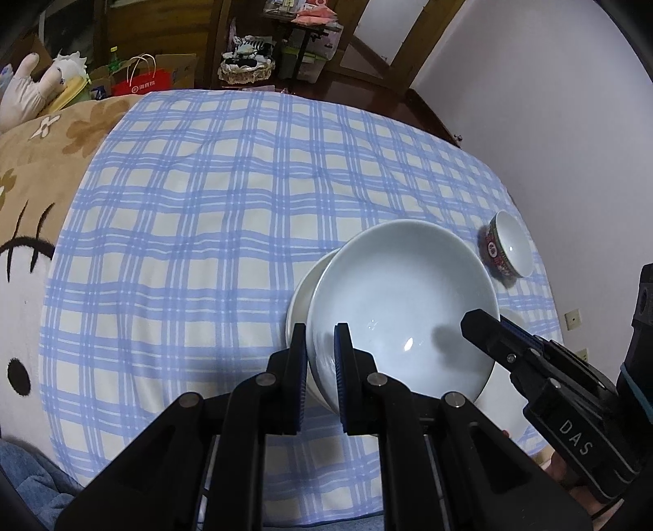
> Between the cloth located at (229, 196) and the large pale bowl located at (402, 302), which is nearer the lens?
The large pale bowl
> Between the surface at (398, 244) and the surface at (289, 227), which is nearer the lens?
The surface at (398, 244)
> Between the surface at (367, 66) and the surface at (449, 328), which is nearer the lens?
The surface at (449, 328)
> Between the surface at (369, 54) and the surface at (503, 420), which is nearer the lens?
The surface at (503, 420)
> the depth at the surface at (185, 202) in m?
0.231 m
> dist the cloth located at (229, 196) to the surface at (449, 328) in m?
0.237 m
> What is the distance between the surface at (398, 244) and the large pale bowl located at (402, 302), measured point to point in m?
0.039 m
